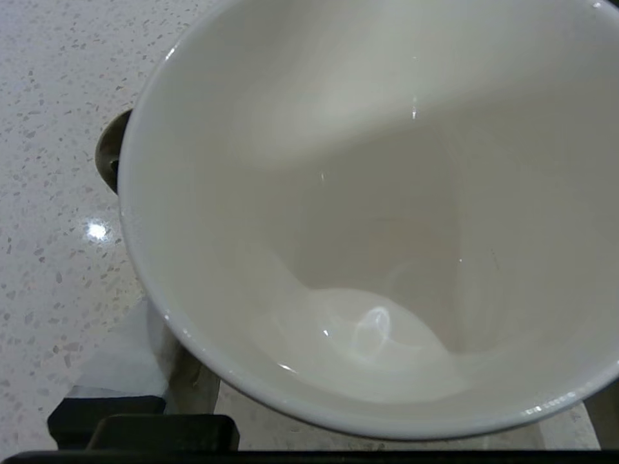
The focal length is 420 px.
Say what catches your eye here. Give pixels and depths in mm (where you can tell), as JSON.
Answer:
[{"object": "speckled counter", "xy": [12, 193], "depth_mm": 227}, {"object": "black handled cup", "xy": [412, 193]}]

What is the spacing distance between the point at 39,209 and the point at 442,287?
19.7cm

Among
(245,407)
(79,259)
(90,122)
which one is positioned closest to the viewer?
(245,407)

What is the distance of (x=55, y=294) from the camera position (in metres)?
0.195

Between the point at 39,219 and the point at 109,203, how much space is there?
36mm

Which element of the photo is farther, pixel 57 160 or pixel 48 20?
pixel 48 20

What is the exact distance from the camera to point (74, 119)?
24.1 centimetres

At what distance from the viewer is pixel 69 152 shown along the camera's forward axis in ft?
0.759

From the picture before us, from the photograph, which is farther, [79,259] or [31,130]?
[31,130]

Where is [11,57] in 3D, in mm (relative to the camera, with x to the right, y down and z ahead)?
(-182, -107, 275)

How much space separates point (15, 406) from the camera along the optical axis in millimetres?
176

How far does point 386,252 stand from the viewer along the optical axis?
0.490 feet

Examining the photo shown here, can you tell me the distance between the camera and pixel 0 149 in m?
0.242

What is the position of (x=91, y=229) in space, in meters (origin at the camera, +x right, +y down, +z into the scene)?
(-0.103, -0.001, 0.207)

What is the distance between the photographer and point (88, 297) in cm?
19.1

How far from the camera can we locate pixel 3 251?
0.211 meters

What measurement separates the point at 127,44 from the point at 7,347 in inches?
7.00

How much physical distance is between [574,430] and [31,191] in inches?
10.33
